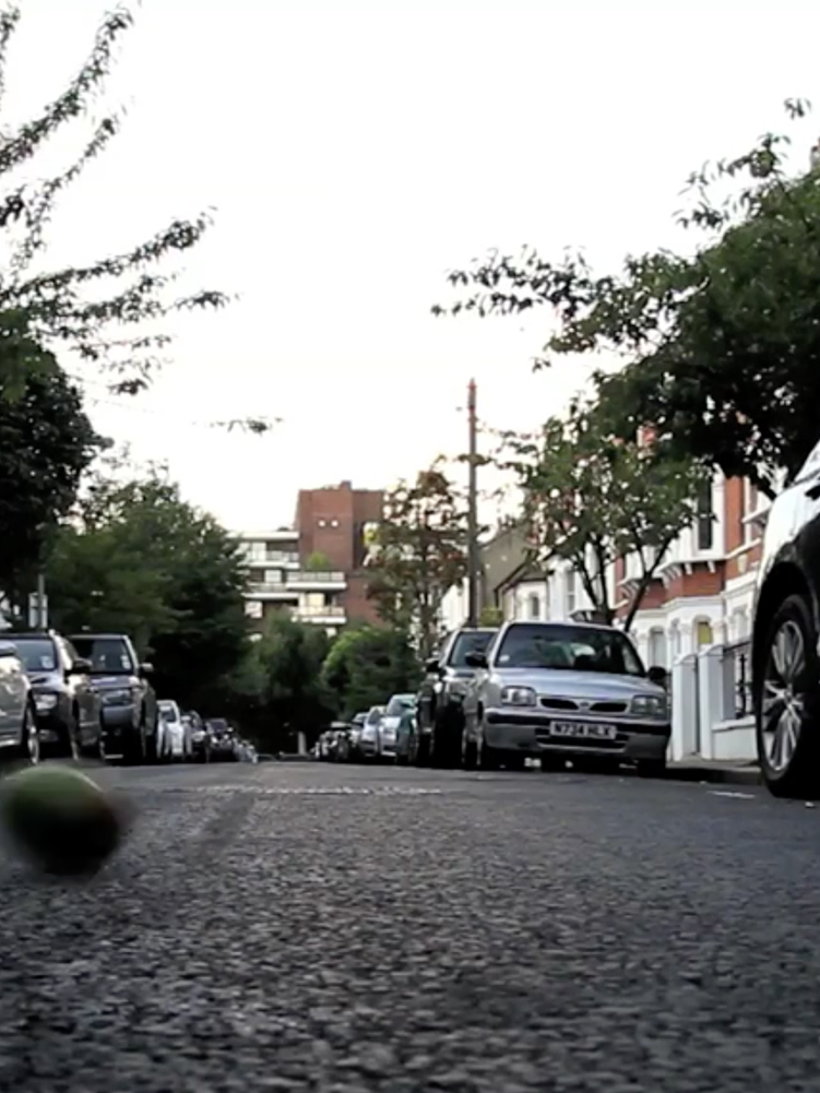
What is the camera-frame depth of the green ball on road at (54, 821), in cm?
413.3
